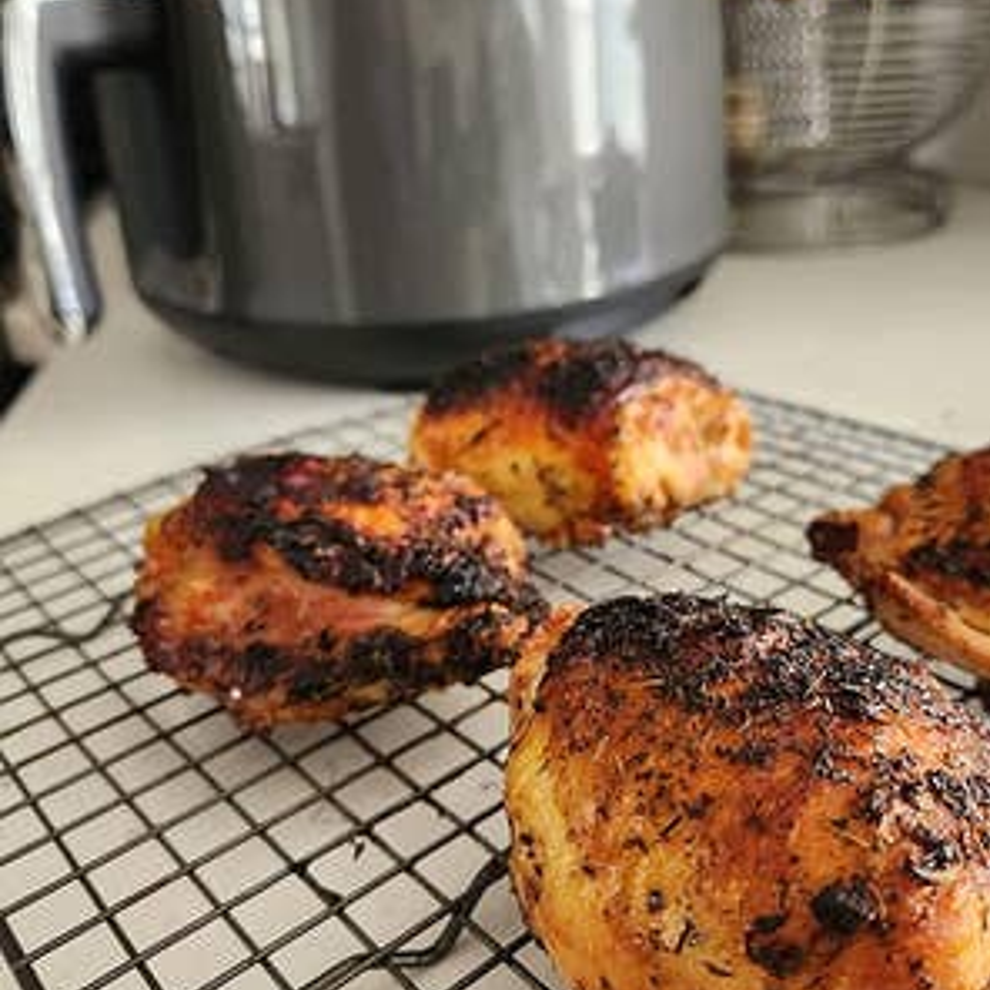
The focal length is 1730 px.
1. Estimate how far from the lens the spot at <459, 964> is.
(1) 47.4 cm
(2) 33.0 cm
1
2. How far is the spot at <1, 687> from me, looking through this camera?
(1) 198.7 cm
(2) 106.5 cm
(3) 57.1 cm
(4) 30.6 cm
3
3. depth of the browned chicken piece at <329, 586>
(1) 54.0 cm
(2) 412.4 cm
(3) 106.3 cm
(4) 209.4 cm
1
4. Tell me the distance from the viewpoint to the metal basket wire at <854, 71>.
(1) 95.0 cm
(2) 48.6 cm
1
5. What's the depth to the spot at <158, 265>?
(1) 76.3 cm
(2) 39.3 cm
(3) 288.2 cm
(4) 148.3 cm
1
